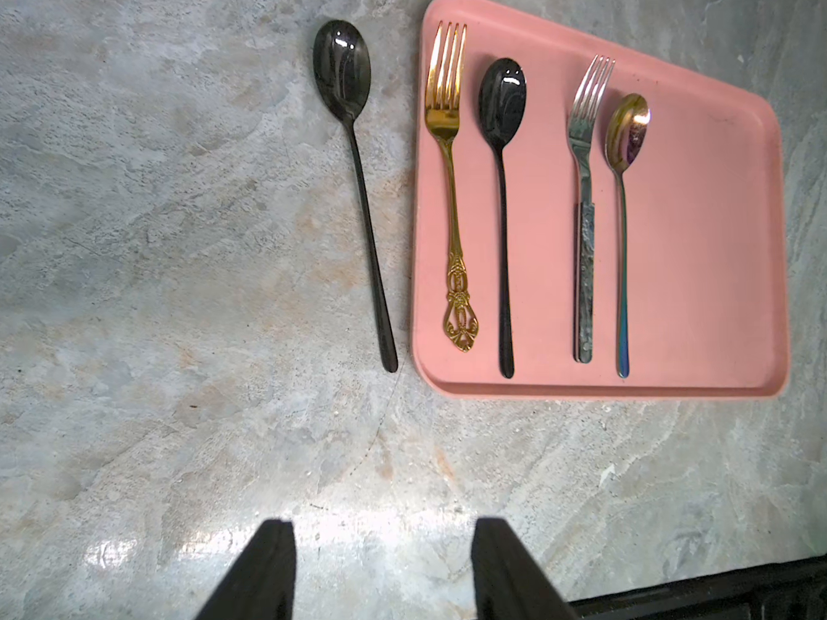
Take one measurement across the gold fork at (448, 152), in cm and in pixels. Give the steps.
Real span ≈ 21.8 cm
Endpoints: (443, 23), (456, 346)
Span in pixels = √((456 − 443)² + (346 − 23)²) = 323 px
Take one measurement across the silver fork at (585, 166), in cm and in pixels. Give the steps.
Real span ≈ 19.4 cm
Endpoints: (574, 309), (594, 58)
Span in pixels = √((594 − 574)² + (309 − 58)²) = 252 px
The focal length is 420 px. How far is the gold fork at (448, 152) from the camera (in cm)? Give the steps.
Depth = focal length × real span ÷ span in pixels = 420 × 21.8 ÷ 323 = 28.3 cm
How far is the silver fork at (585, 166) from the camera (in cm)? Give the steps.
Depth = focal length × real span ÷ span in pixels = 420 × 19.4 ÷ 252 = 32.3 cm
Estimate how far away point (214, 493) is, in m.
0.237
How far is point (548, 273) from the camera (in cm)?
31.9
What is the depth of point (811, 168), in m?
0.441
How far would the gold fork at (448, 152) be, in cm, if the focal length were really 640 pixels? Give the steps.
Depth = focal length × real span ÷ span in pixels = 640 × 21.8 ÷ 323 = 43.2 cm
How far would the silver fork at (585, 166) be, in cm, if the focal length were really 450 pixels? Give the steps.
Depth = focal length × real span ÷ span in pixels = 450 × 19.4 ÷ 252 = 34.6 cm
